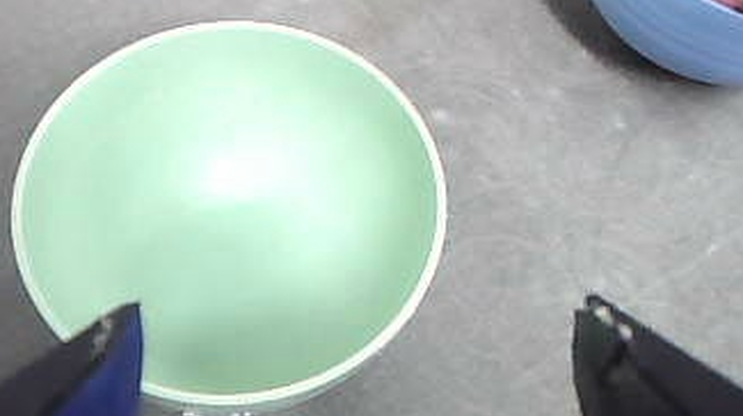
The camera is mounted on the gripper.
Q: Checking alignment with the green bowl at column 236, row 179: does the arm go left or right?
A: left
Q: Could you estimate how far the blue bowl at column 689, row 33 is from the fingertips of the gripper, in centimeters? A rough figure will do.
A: about 33 centimeters
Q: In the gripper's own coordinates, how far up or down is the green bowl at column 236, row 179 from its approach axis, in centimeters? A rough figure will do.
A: down 10 centimeters
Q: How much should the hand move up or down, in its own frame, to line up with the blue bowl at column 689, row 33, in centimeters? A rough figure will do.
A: down 4 centimeters
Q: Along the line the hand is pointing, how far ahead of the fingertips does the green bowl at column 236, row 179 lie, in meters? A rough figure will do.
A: about 0.28 meters
